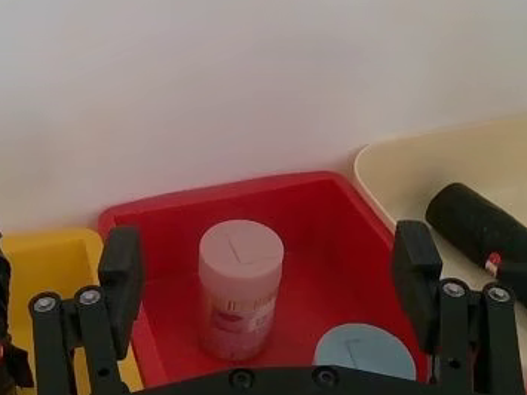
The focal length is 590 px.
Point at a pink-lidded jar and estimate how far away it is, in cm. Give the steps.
Position in the image: (241, 251)
Edges: (204, 290), (276, 290)
Apparent size = 276 - 204 = 72 px
Physical size ~ 4.4 cm
Depth = focal length * physical size / apparent size = 590 * 4.4 / 72 = 36.1 cm
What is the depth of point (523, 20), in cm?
46.9
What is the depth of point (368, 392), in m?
0.11
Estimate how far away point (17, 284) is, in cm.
37.0
